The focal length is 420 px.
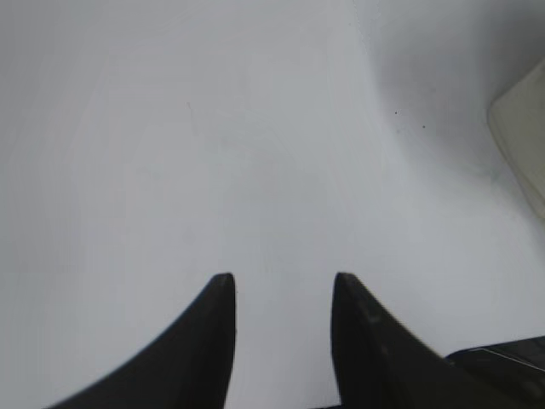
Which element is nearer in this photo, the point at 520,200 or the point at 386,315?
the point at 386,315

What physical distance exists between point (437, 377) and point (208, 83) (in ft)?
1.215

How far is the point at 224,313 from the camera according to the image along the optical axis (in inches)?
3.93

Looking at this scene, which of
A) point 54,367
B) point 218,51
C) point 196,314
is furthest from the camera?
point 218,51

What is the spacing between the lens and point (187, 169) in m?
0.382

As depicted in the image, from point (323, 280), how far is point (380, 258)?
5.2cm

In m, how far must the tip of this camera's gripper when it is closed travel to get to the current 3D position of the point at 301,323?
0.238

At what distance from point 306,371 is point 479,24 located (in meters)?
0.359

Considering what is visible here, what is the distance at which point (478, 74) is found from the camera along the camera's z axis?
0.398 m

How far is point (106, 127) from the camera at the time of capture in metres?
0.395

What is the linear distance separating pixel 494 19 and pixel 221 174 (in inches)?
11.99

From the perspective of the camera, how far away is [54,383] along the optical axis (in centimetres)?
33.9

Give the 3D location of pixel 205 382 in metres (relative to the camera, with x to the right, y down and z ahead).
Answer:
(-0.013, 0.037, 0.082)

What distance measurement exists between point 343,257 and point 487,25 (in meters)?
0.268

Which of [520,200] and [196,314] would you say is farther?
[520,200]

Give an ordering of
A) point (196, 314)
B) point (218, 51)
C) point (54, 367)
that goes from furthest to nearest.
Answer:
1. point (218, 51)
2. point (54, 367)
3. point (196, 314)

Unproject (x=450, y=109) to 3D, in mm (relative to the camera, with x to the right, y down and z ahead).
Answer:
(164, -75, 390)

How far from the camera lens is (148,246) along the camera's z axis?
365mm

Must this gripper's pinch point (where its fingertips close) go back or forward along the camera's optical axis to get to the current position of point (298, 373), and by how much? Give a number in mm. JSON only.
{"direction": "forward", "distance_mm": 215}

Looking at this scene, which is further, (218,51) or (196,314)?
(218,51)

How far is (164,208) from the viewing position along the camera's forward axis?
37.4cm

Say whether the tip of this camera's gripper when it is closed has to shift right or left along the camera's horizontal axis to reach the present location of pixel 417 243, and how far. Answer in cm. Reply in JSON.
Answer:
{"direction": "right", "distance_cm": 12.1}

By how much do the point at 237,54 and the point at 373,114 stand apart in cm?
14.4

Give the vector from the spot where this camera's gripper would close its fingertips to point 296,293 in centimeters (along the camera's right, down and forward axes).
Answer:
(1.8, 5.1, 23.1)

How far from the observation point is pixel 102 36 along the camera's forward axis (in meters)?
0.419

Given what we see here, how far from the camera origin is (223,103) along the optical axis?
1.305 ft

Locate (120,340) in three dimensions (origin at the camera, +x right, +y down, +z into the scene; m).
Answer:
(-0.124, 0.123, 0.346)
